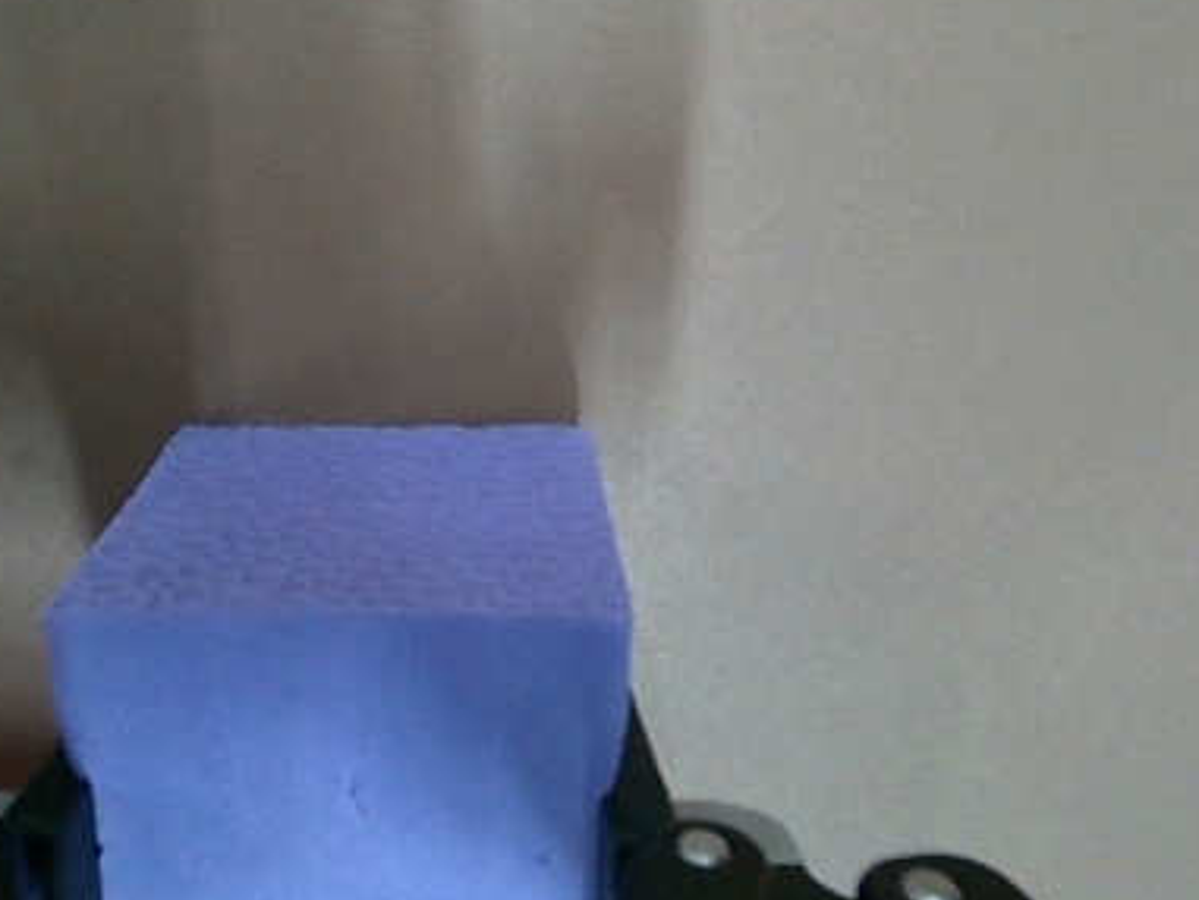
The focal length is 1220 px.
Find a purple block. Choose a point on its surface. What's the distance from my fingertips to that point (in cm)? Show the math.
Where the fingertips would meet: pixel (364, 779), depth ≈ 16.4 cm
Purple block: pixel (344, 643), depth ≈ 11.9 cm
Ahead = object depth - fingertip depth = 11.9 - 16.4 = -4.5 cm
Right of the fingertips ≈ 0.1 cm
Down from the fingertips ≈ -3.1 cm
Total distance = √(ahead² + right² + down²) = √((-4.5)² + 0.1² + (-3.1)²) = 5.5 cm
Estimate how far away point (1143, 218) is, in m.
0.174
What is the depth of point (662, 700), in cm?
19.5
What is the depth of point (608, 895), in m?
0.124
